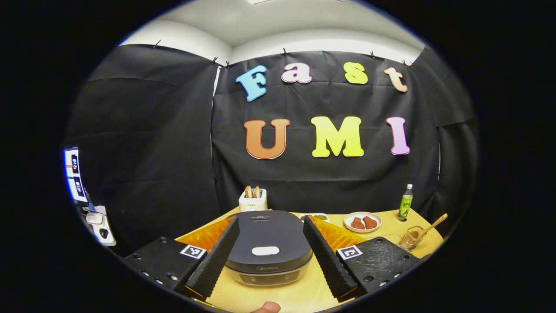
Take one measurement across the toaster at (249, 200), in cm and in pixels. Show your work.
Real size ~ 12.0 cm
Edge pixels: (238, 201), (266, 199)
Apparent size = sqrt((266 - 238)**2 + (201 - 199)**2) = 28 px
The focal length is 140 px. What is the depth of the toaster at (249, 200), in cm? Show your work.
Distance = focal length * real size / apparent size = 140 * 12.0 / 28 = 60.0 cm
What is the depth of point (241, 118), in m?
0.950
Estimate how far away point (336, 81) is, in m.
0.790
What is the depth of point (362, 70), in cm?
71.3
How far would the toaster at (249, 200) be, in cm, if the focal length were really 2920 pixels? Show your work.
Distance = focal length * real size / apparent size = 2920 * 12.0 / 28 = 1251.4 cm
